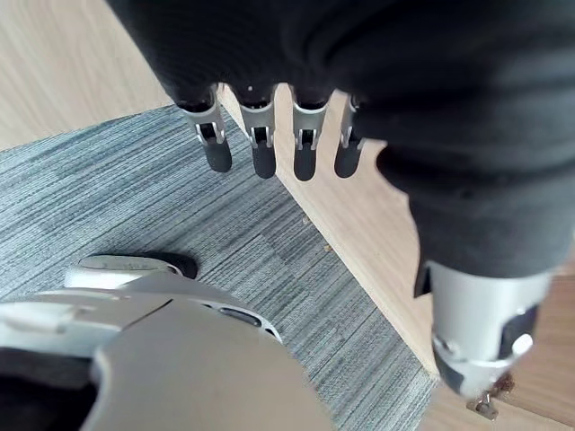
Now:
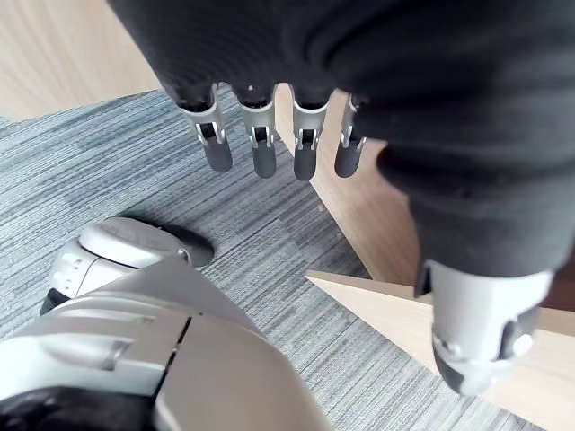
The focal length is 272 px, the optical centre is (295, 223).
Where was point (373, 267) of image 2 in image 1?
[363, 278]
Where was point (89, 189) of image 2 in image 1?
[65, 216]
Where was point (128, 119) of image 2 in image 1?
[106, 145]
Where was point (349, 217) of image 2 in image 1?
[333, 228]
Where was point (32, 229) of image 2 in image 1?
[8, 259]
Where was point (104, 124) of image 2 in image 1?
[82, 151]
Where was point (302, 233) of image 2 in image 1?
[287, 247]
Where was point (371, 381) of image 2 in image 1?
[373, 404]
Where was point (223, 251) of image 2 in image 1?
[204, 271]
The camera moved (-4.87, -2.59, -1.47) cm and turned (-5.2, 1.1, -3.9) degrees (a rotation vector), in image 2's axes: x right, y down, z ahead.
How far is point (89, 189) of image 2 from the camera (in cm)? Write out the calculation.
In image 1: (65, 216)
Lens distortion: small
With the camera's turn undone = (65, 216) rotated by (5.2, -1.1, 3.9) degrees = (56, 175)
Disparity in x = 56 - 89 = -33 px
Pixels from centre = 56 - 295 = -239 px
Depth = (focal length * move right - pixels from centre * move ahead) / disparity = (272 * (-4.87) - (-239) * (-1.47)) / (-33) = (-1324.64 - 351.33) / (-33) = -1675.97 / (-33) = 50.8 cm
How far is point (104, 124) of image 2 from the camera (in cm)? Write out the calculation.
In image 1: (82, 151)
Lens distortion: small
With the camera's turn undone = (82, 151) rotated by (5.2, -1.1, 3.9) degrees = (73, 107)
Disparity in x = 73 - 104 = -31 px
Pixels from centre = 73 - 295 = -222 px
Depth = (focal length * move right - pixels from centre * move ahead) / disparity = (272 * (-4.87) - (-222) * (-1.47)) / (-31) = (-1324.64 - 326.34) / (-31) = -1650.98 / (-31) = 53.3 cm
